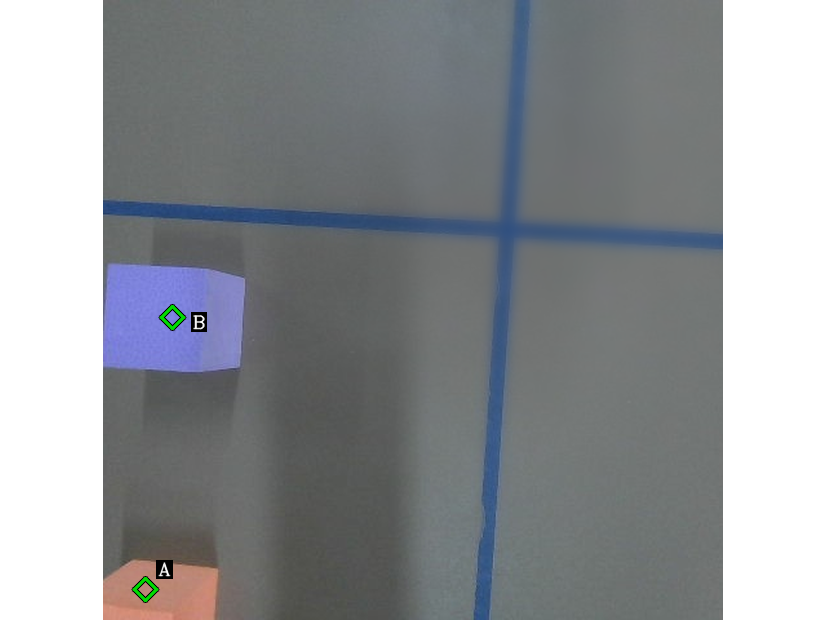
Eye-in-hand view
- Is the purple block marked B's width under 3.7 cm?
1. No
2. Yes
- 1
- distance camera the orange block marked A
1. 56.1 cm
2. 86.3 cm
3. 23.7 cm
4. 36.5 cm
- 4
